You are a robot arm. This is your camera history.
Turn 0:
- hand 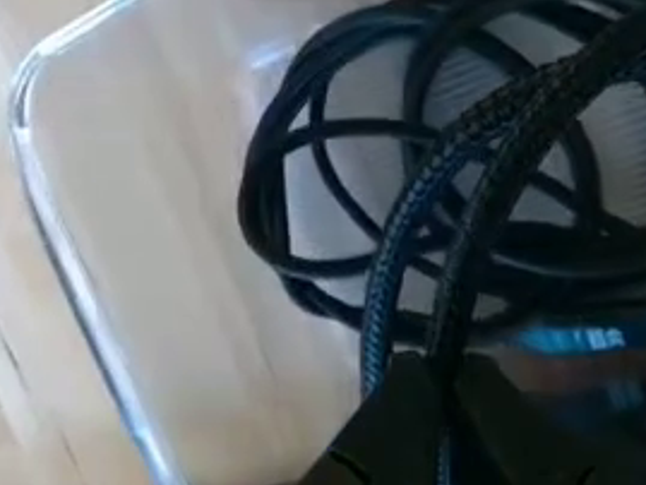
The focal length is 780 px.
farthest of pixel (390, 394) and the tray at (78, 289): The tray at (78, 289)
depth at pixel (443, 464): 9.1 centimeters
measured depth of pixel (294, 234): 30.3 centimeters
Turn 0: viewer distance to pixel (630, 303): 23.3 centimeters
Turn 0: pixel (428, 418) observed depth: 8.3 centimeters
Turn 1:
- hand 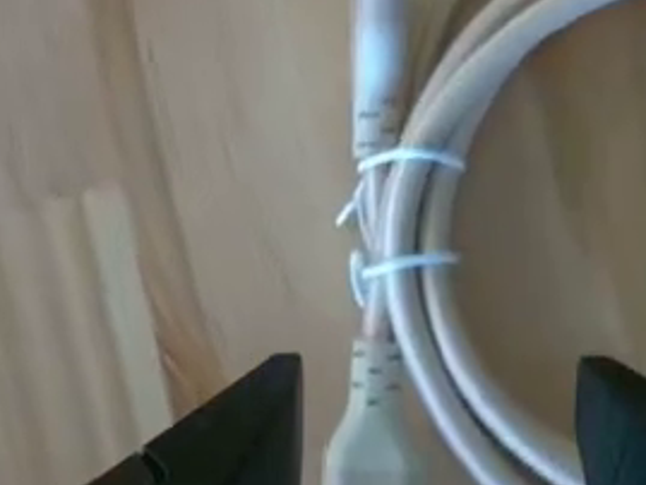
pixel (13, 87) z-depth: 18.3 centimeters
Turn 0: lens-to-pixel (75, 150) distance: 33.2 centimeters
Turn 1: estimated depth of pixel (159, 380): 17.4 centimeters
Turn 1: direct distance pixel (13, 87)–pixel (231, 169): 5.4 centimeters
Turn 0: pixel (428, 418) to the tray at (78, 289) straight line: 29.3 centimeters
